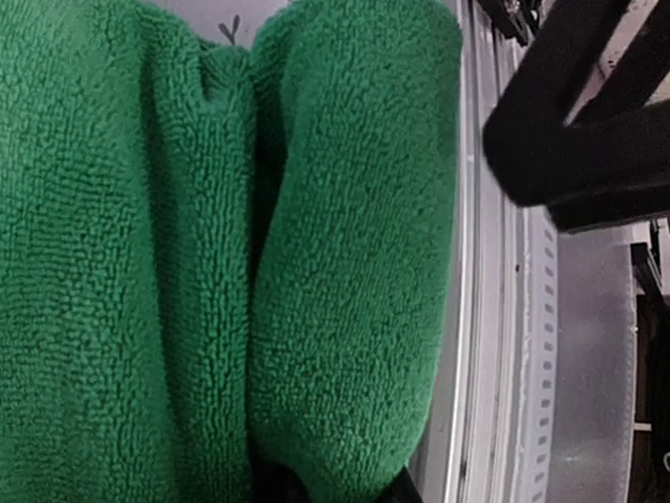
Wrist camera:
How far does the spot at pixel (65,164) lie from the point of view of this shot?
A: 1.2 inches
B: 2.6 inches
C: 1.8 inches
=> B
Guess how far the spot at pixel (222,435) is from the lens.
A: 3.1 inches
B: 1.8 inches
=> A
distance from camera to the spot at pixel (250,347)?
A: 2.0 inches
B: 1.3 inches
C: 3.2 inches
=> C
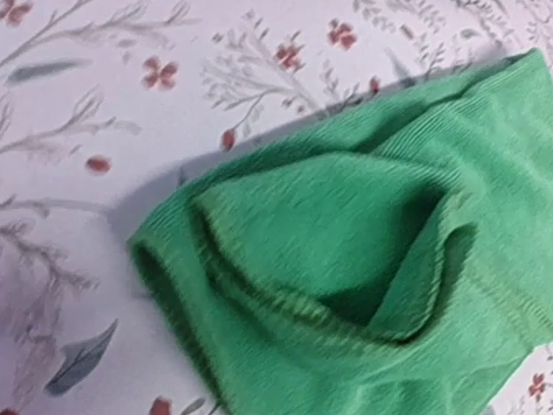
How far does the spot at pixel (445,264) lie from the point of view of this shot?
A: 5.7 inches
B: 49.5 inches
C: 24.1 inches
D: 11.8 inches
=> A
Guess how far the spot at pixel (22,243) is from the lens.
A: 13.7 inches
B: 5.2 inches
C: 8.4 inches
D: 22.4 inches
=> B
distance from camera to the spot at pixel (410,346)?
A: 5.3 inches
B: 11.0 inches
C: 7.6 inches
=> A
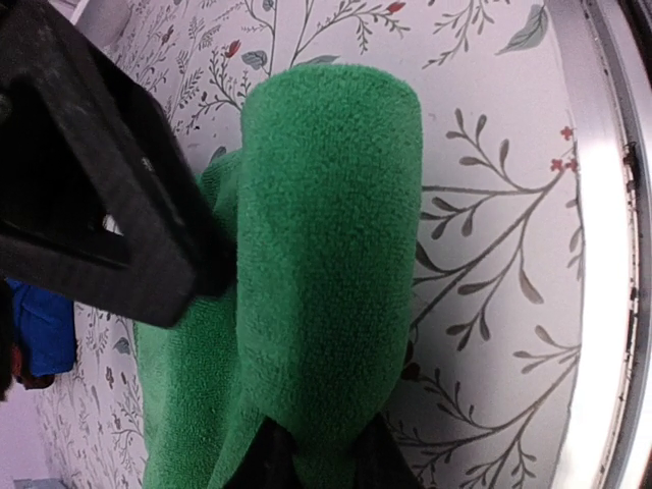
How far does the spot at pixel (85,49) lie from the point of view of this shot?
A: 2.4 inches
B: 1.3 inches
C: 0.4 inches
D: 0.7 inches
=> A
Guess how far the spot at pixel (502,256) is from the lens.
A: 1.7 inches
B: 0.4 inches
C: 0.8 inches
D: 3.5 inches
=> D
distance from camera to the spot at pixel (579,35)?
A: 0.7 inches
B: 1.1 inches
C: 3.1 inches
D: 1.9 inches
=> C
